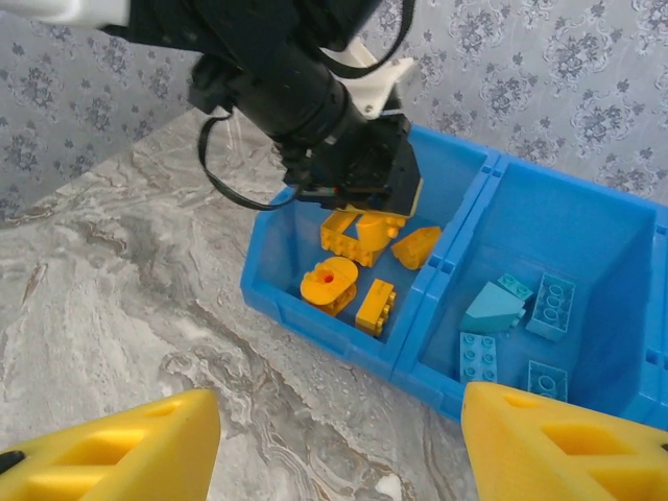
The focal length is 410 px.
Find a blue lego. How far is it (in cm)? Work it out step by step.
Position in the image: (476, 349)
Endpoints: (460, 358), (496, 358)
Apparent span = 496 − 460 = 36 px
Actual span ≈ 3.0 cm
Distance = focal length × actual span ÷ apparent span = 410 × 3.0 ÷ 36 = 34.2 cm
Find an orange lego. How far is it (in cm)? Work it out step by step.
Position in the image: (328, 287)
Endpoints: (310, 272), (355, 294)
Apparent span = √((355 − 310)² + (294 − 272)²) = 50 px
Actual span ≈ 5.1 cm
Distance = focal length × actual span ÷ apparent span = 410 × 5.1 ÷ 50 = 41.8 cm
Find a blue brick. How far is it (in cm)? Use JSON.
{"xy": [548, 381], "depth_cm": 34.5}
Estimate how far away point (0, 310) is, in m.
0.404
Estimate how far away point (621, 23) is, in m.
0.412
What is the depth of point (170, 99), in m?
0.689
